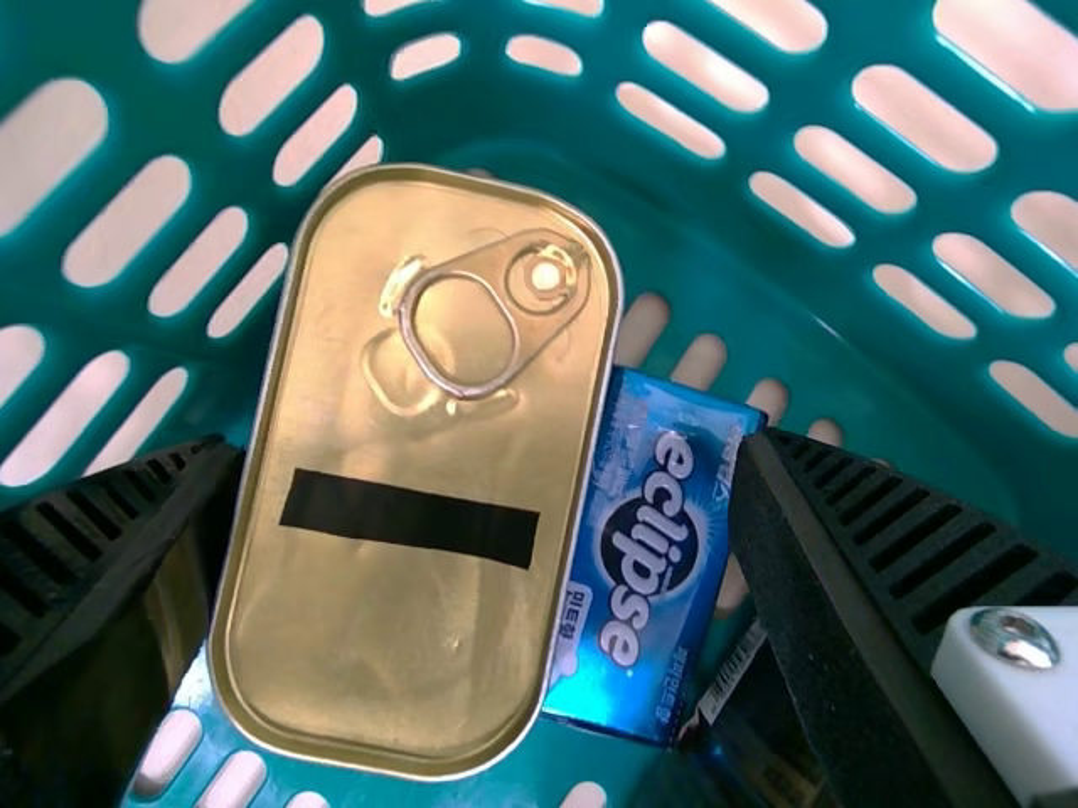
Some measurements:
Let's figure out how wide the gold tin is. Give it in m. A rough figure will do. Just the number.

0.06

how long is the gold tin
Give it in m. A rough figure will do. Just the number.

0.10

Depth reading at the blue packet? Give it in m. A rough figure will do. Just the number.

0.14

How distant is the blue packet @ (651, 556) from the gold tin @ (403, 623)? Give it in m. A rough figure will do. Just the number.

0.06

